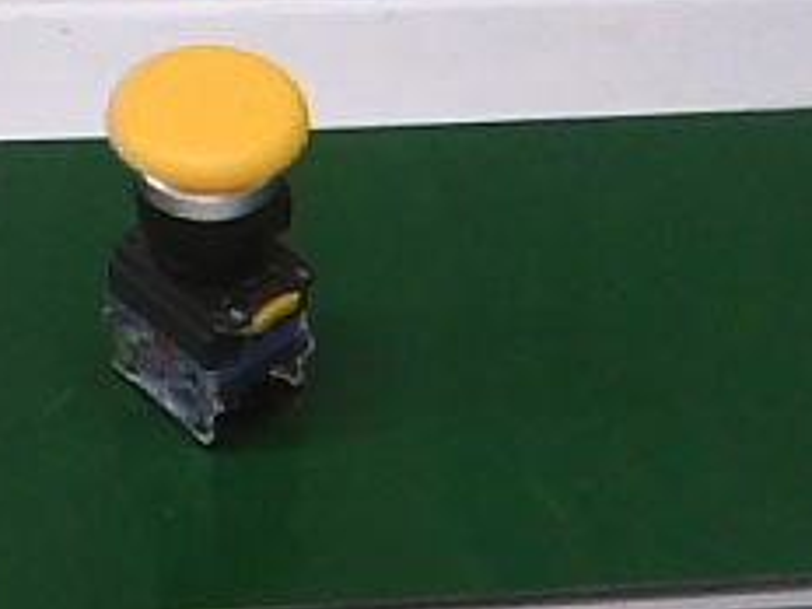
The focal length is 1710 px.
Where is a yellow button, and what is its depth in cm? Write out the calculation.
Position in the image: (208, 120)
Endpoints: (110, 120), (306, 120)
Size in the image = 306 - 110 = 196 px
Real size ≈ 3.6 cm
Distance from the camera = focal length × real size / size in the image = 1710 × 3.6 / 196 = 31.4 cm
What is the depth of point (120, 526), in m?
0.352
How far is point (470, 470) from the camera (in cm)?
36.5
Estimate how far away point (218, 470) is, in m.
0.363
